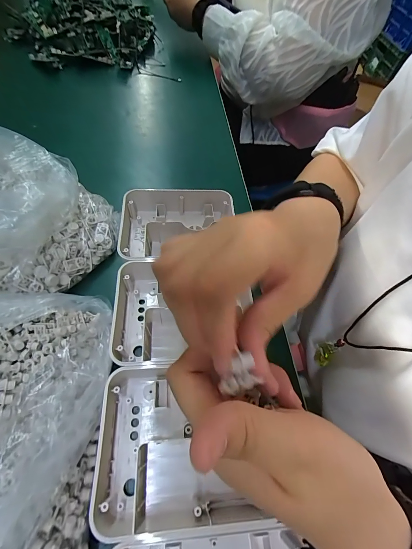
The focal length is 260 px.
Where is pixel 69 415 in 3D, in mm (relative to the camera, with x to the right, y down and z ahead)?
(-98, 100, 194)

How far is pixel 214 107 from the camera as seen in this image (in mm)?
450

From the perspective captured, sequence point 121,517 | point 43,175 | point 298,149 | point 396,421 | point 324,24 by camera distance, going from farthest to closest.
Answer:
point 298,149 > point 324,24 > point 43,175 > point 121,517 > point 396,421

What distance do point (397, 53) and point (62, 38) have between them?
1.908 m

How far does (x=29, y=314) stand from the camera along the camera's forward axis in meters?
0.223

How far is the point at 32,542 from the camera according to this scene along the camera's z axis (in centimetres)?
15.6

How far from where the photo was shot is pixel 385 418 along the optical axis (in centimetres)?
16.9

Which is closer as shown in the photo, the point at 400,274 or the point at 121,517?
the point at 400,274

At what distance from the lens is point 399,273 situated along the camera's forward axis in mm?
162

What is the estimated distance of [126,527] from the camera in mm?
193

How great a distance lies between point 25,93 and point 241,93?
433 millimetres

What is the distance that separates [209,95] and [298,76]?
169mm

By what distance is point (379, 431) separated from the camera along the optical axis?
0.173 meters

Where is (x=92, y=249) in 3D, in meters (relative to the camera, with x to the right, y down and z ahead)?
(-0.123, -0.028, 0.280)

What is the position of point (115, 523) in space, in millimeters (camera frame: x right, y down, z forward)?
(-63, 171, 193)

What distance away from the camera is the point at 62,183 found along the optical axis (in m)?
0.294

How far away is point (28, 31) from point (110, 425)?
704 millimetres

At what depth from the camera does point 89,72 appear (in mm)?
483

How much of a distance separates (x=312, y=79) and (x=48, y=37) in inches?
20.34

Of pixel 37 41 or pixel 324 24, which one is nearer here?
pixel 324 24

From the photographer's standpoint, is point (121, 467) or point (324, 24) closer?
point (121, 467)

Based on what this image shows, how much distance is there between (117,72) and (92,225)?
0.400 metres

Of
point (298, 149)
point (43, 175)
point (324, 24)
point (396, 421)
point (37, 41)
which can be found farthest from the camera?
point (298, 149)
